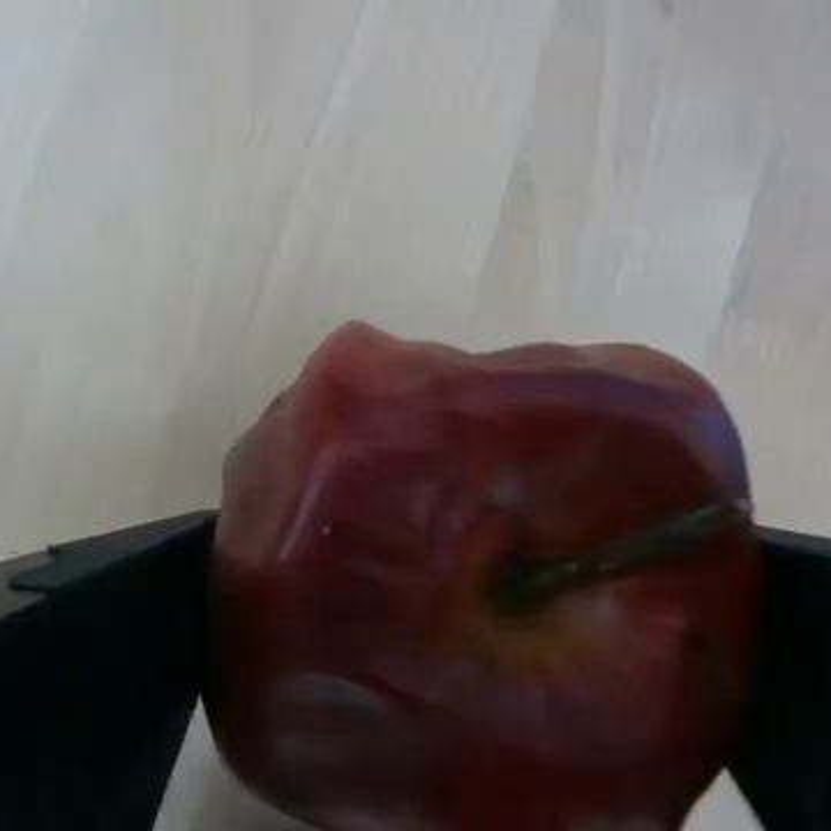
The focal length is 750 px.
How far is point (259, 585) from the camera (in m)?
0.077
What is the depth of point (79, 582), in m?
0.064
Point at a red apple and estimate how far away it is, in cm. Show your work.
Pixel: (485, 566)
Opposite edges: (213, 566), (754, 608)
Size in pixels = √((754 - 213)² + (608 - 566)²) = 543 px
Actual size ≈ 5.8 cm
Depth = focal length × actual size / size in pixels = 750 × 5.8 / 543 = 8.0 cm
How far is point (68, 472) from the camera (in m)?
0.133
